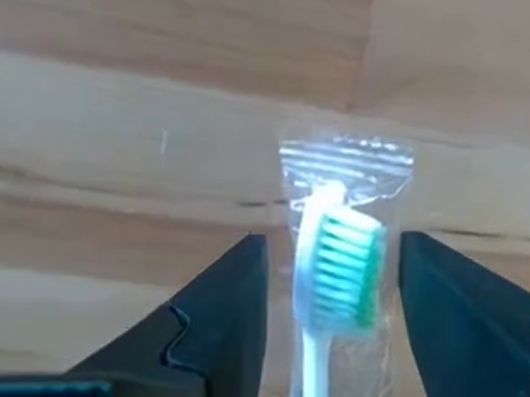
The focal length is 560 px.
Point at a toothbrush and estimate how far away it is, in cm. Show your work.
Pixel: (341, 235)
Endpoints: (301, 322), (371, 328)
Apparent size = √((371 - 301)² + (328 - 322)²) = 70 px
Physical size ≈ 1.6 cm
Depth = focal length · physical size / apparent size = 560 · 1.6 / 70 = 12.8 cm
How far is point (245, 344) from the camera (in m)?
0.078
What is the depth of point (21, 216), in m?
0.114
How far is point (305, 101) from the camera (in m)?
0.118
